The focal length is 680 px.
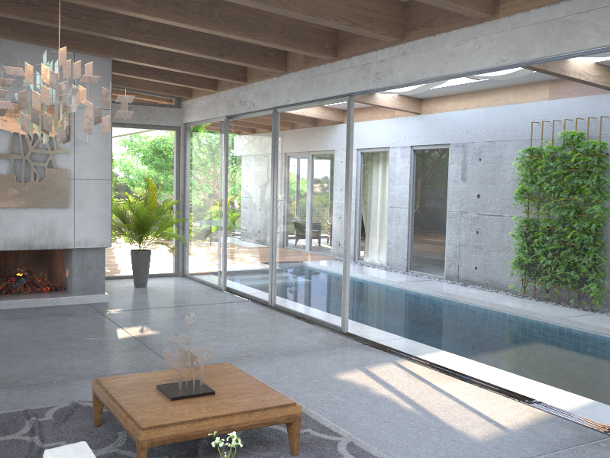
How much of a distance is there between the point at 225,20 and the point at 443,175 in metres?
6.65

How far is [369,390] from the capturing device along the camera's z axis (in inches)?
225

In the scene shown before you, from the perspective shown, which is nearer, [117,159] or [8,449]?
[8,449]

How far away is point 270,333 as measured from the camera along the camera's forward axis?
7742mm

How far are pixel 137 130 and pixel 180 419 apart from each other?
8.54m

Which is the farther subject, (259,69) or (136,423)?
(259,69)

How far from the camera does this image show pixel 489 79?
33.0ft

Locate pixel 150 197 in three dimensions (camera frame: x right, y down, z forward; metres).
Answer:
(-2.56, -0.52, 11.16)

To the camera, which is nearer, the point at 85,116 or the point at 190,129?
the point at 85,116

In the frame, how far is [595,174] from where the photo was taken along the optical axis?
9442 mm

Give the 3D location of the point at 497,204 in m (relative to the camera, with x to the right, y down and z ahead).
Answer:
(3.20, -0.41, 11.31)

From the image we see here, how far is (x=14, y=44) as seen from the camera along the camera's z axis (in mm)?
8623

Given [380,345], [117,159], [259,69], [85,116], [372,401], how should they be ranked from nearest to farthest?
[85,116], [372,401], [380,345], [259,69], [117,159]

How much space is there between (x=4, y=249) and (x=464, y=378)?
19.8 ft

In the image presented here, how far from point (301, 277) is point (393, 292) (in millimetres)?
3022

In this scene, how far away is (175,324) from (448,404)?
3850 mm

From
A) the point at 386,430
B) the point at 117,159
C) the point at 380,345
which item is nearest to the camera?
the point at 386,430

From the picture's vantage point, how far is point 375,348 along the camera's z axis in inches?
283

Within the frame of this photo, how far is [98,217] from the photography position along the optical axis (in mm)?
9322

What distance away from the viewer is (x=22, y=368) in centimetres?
610

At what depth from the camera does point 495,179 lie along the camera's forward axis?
11.3 m

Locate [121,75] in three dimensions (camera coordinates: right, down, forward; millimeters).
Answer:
(-2963, -2475, 10899)

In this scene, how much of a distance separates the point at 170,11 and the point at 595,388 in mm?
5349
